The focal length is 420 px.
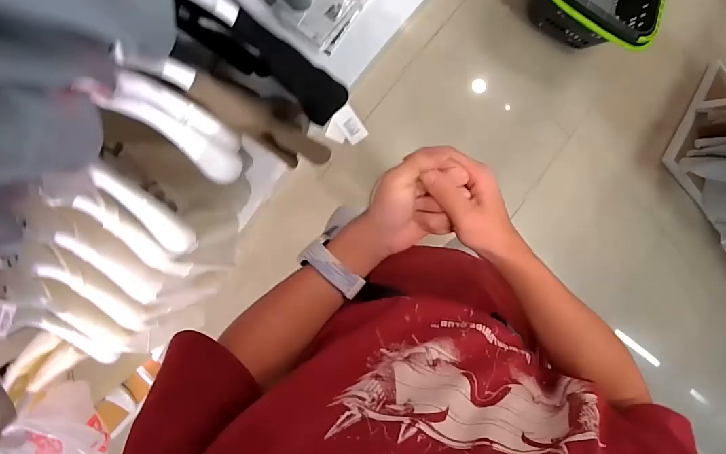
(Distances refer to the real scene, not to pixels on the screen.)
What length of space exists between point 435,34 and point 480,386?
1.287m

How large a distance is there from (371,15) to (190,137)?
919mm

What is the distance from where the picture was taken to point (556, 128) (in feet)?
4.390

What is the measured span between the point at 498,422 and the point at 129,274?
0.603 m

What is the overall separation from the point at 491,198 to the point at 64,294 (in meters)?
0.694

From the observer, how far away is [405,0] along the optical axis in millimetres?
1236

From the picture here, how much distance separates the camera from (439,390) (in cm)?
28.9

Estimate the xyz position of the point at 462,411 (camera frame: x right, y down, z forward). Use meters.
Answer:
(0.069, 0.136, 0.276)

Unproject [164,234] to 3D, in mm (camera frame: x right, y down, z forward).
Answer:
(-315, 17, 607)

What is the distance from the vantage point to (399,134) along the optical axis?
1.379 m

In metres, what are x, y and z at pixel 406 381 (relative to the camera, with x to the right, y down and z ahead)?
(0.030, 0.116, 0.295)

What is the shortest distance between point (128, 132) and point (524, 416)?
88.4 centimetres

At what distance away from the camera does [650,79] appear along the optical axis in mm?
1363

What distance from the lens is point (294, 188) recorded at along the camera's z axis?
1415 millimetres

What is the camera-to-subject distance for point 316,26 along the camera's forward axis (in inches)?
47.61

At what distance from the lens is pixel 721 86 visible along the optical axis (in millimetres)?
1262

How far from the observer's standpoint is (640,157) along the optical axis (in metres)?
1.366
